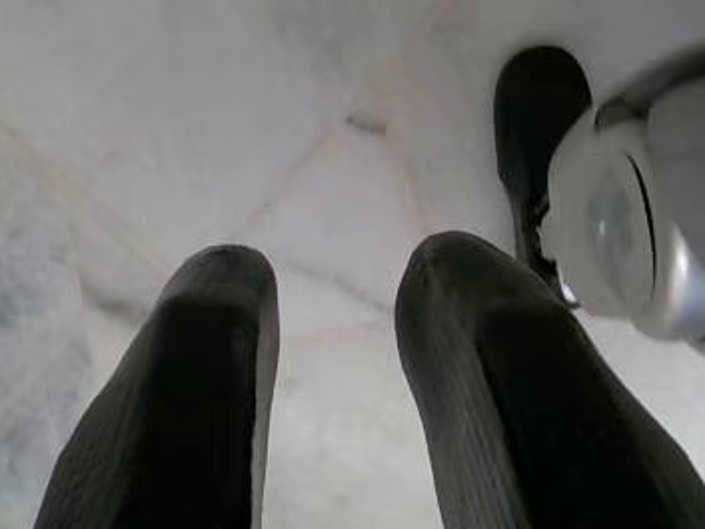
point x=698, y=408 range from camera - 0.671 meters
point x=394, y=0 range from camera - 0.627 meters
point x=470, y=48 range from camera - 0.631 meters
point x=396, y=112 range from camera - 0.644 meters
